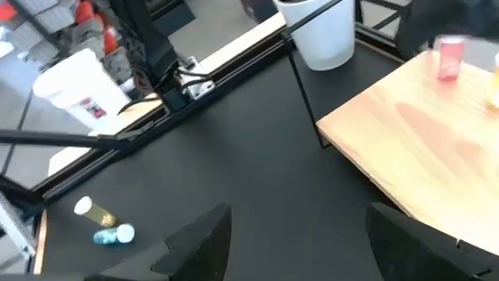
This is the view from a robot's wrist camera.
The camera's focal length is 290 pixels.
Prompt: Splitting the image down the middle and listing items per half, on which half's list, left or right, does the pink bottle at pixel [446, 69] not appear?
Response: left

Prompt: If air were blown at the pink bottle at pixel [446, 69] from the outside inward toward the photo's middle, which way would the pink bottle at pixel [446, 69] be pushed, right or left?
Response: left

